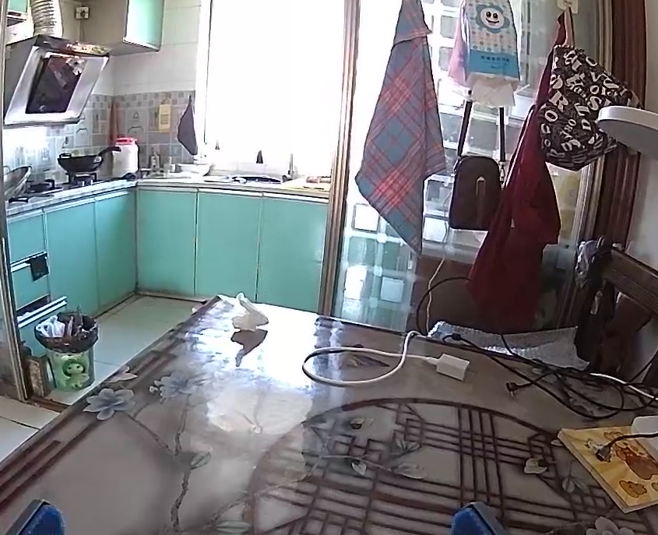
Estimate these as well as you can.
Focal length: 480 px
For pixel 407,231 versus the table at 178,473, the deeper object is pixel 407,231.
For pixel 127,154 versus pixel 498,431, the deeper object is pixel 127,154.
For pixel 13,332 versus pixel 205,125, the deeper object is pixel 205,125.
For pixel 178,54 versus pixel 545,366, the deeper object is pixel 178,54.
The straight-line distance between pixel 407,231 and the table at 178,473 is 0.91 m.
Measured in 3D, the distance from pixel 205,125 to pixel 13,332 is 2.07 m.
